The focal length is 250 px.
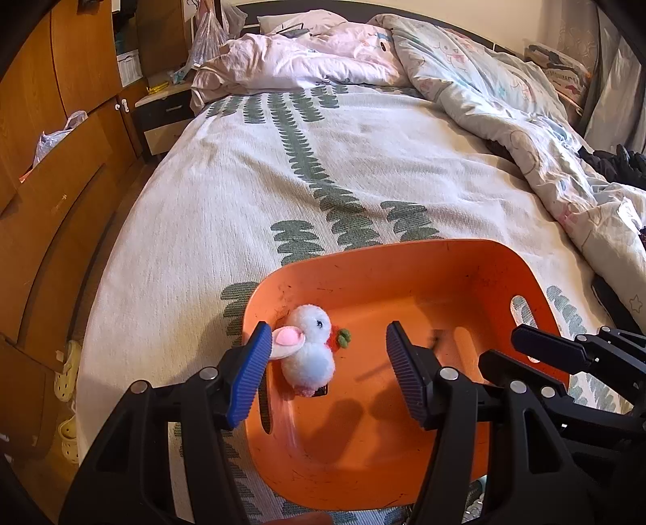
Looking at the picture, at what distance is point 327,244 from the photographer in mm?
257

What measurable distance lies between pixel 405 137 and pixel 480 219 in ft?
0.787

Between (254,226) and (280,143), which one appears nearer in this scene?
(254,226)

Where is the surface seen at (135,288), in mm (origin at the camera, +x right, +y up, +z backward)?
(-197, -26, -205)

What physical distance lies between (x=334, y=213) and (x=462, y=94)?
0.587 meters

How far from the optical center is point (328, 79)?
594mm

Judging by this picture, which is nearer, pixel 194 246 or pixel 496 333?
pixel 496 333

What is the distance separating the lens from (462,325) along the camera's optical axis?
0.615ft

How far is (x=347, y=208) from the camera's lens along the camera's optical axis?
269 mm

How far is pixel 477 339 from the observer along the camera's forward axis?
178 millimetres

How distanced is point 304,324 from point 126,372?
169 millimetres

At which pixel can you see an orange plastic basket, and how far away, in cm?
(404, 259), 16.8 cm

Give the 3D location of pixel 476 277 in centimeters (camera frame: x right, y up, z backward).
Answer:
(13.0, -1.2, -18.5)

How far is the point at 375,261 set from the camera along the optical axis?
166mm

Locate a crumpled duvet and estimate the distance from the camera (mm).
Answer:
(504, 100), 722 mm

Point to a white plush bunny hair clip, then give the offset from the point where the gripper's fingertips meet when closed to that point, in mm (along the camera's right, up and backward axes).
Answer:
(310, 347), offset (-8, -18, -20)

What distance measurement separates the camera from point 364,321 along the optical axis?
0.195m

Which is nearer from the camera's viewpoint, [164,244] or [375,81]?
[164,244]

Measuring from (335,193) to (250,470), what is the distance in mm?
280

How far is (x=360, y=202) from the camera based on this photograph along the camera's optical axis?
0.268 meters
